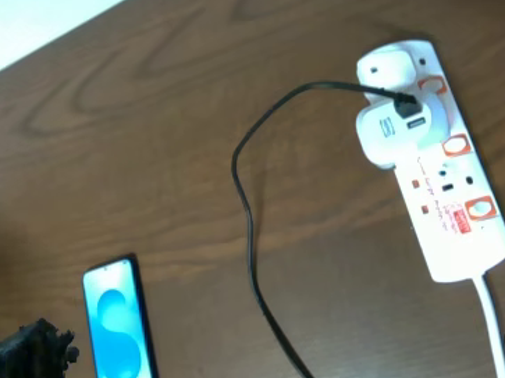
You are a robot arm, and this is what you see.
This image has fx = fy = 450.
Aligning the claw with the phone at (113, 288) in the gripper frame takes 17.3 centimeters left and 24.3 centimeters down.
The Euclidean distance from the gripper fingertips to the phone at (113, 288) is 44.3 centimeters.
